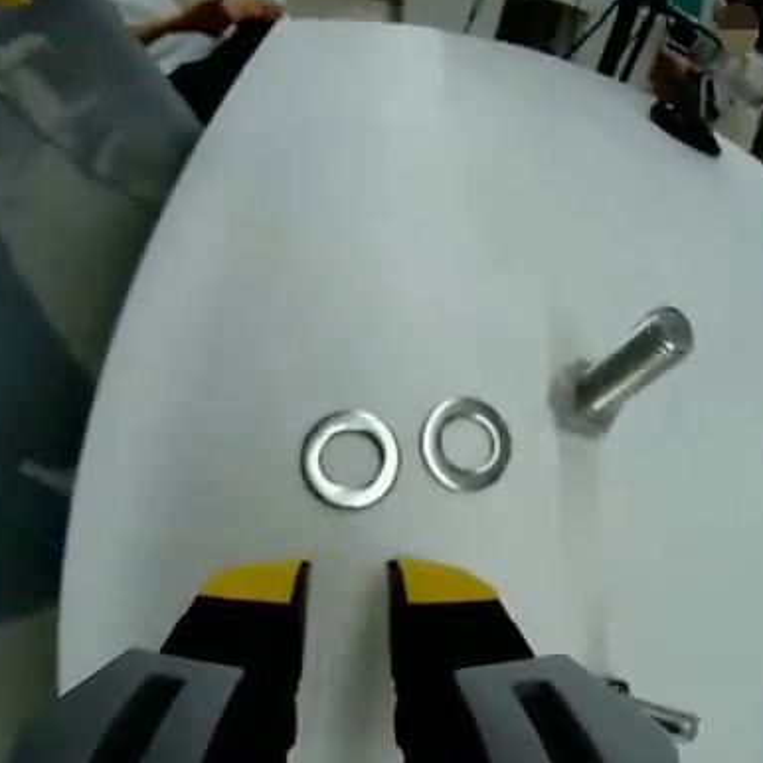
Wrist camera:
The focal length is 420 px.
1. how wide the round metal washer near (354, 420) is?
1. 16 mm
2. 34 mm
2
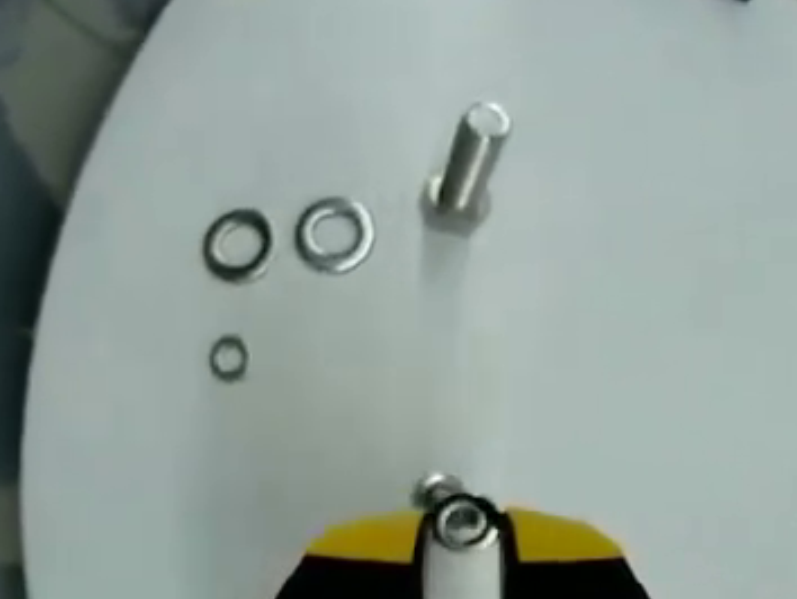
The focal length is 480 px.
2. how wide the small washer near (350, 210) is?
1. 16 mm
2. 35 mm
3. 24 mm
2
